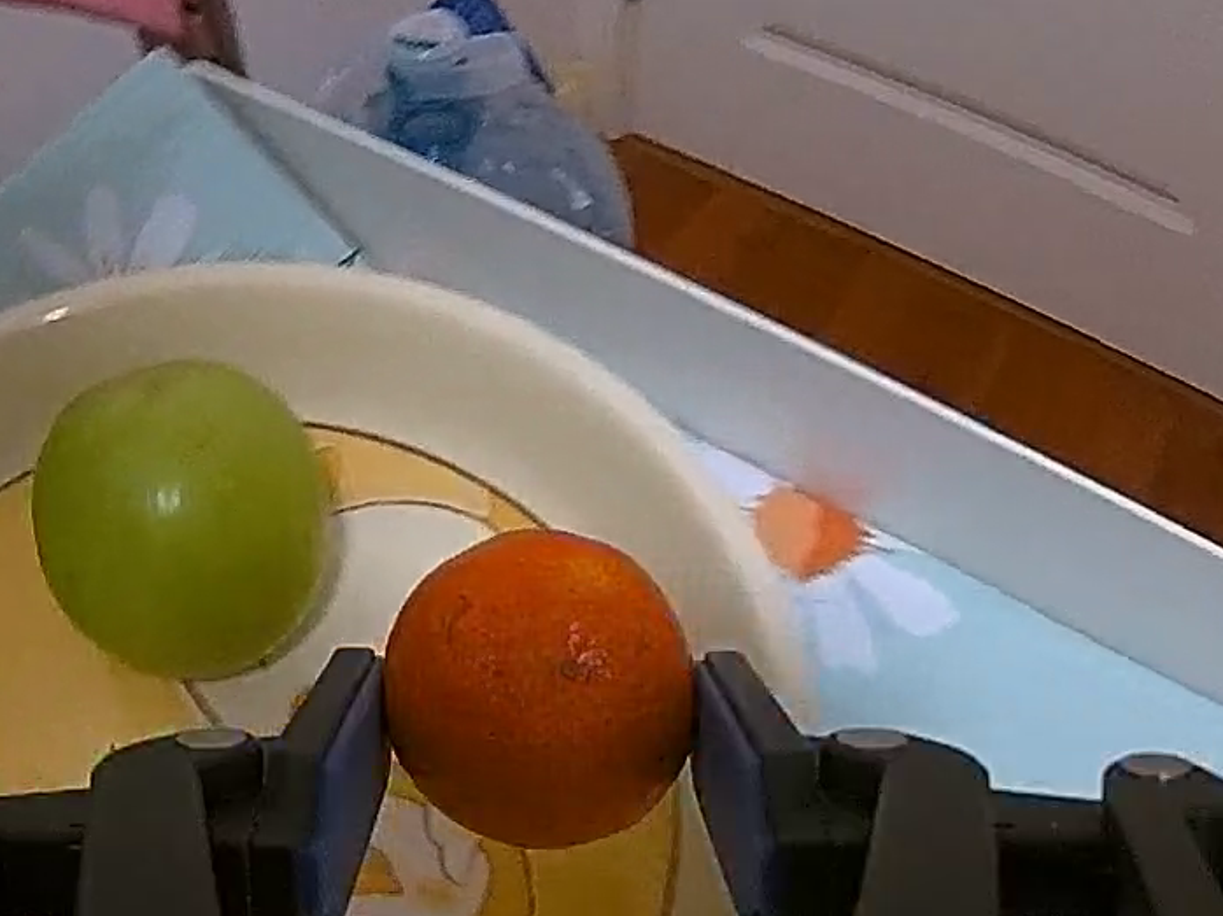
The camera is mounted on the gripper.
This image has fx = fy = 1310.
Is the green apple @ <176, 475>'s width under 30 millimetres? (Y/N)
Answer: N
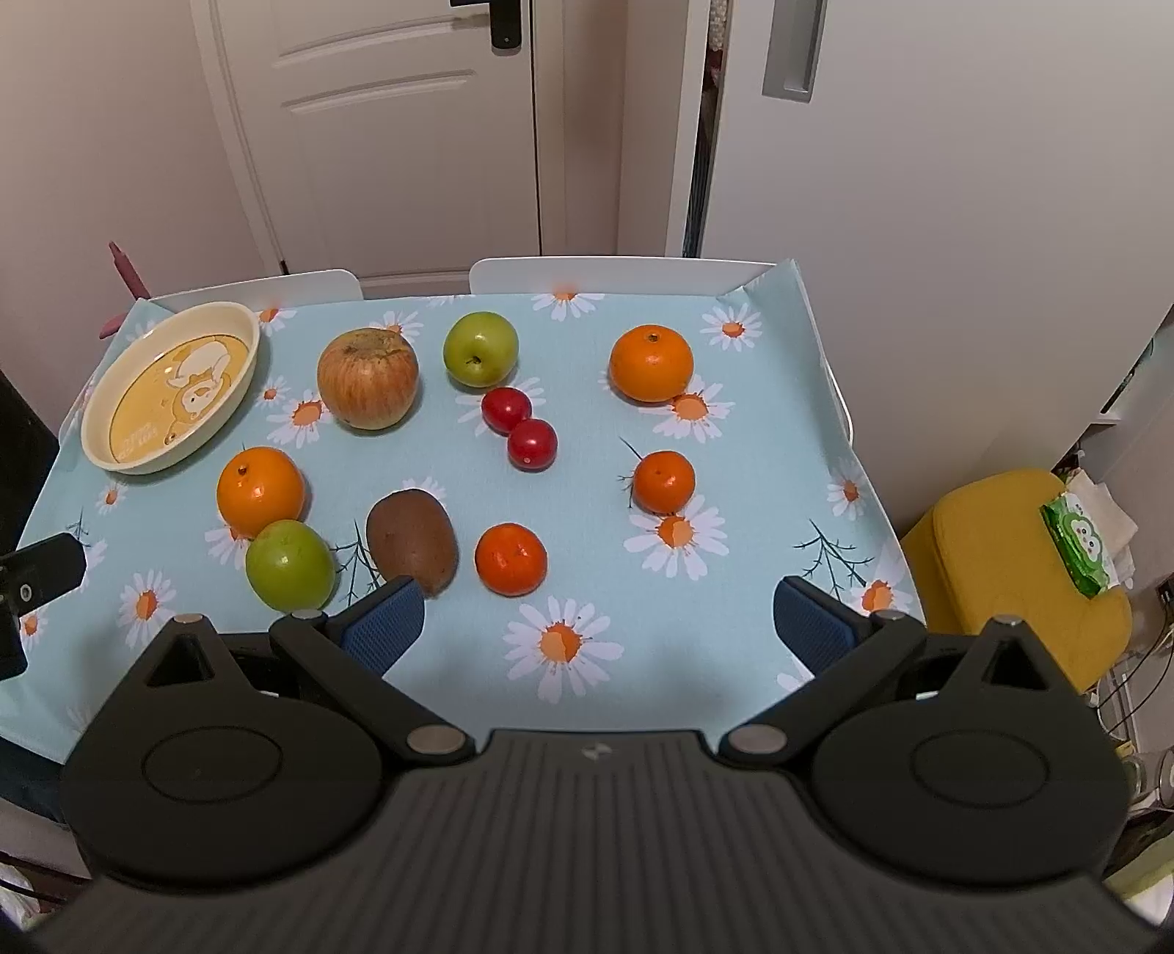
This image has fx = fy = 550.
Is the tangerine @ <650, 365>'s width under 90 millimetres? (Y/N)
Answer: Y
